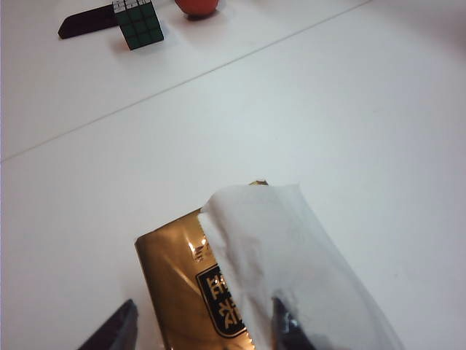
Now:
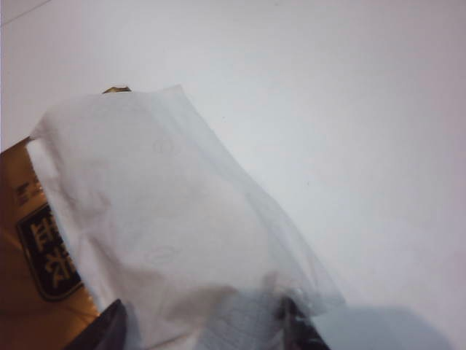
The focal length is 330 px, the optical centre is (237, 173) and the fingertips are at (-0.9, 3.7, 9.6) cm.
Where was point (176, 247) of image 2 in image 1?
[310, 317]
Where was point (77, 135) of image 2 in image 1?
[238, 218]
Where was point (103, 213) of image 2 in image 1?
[258, 279]
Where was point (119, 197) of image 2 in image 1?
[269, 270]
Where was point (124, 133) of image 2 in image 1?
[268, 220]
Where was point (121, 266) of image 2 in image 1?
[272, 323]
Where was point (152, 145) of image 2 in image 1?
[287, 232]
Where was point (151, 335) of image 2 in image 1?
out of view
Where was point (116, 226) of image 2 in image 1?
[267, 291]
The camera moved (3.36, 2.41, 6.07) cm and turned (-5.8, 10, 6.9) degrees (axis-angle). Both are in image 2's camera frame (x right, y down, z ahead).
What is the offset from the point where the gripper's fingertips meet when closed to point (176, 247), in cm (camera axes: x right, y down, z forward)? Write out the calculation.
Match in image 1: (310, 317)
Lens distortion: small
Without the rotation = (310, 317) rotated by (5.8, -10, -6.9) degrees = (263, 270)
Parallax in x = 263 - 176 = 87 px
Pixels from centre = 263 - 237 = 26 px
Depth = (focal length * move right - pixels from centre * move ahead) / parallax = (330 * 3.36 - 26 * 6.07) / 87 = (1108.8 - 157.82) / 87 = 950.98 / 87 = 10.9 cm
Right of the camera = (x - centre x) * depth / focal length = (176 - 237) * 10.9 / 330 = -2.0 cm
Down from the camera = (y - centre y) * depth / focal length = (247 - 173) * 10.9 / 330 = 2.4 cm
From the fingertips = (right, down, depth) - fingertips = (-2.0, 2.4, 10.9) - (-0.9, 3.7, 9.6) = (-1.1, -1.3, 1.3) cm
Between the fingers? no
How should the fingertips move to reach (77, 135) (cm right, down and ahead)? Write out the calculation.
Match in image 1: (238, 218)
Lens distortion: small
Without the rotation = (238, 218) rotated by (5.8, -10, -6.9) degrees = (184, 188)
Parallax in x = 184 - 77 = 107 px
Pixels from centre = 184 - 237 = -53 px
Depth = (focal length * move right - pixels from centre * move ahead) / parallax = (330 * 3.36 - (-53) * 6.07) / 107 = (1108.8 - (-321.71)) / 107 = 1430.51 / 107 = 13.4 cm
Right of the camera = (x - centre x) * depth / focal length = (77 - 237) * 13.4 / 330 = -6.5 cm
Down from the camera = (y - centre y) * depth / focal length = (135 - 173) * 13.4 / 330 = -1.5 cm
From the fingertips = (right, down, depth) - fingertips = (-6.5, -1.5, 13.4) - (-0.9, 3.7, 9.6) = (-5.6, -5.2, 3.8) cm
Between the fingers? no
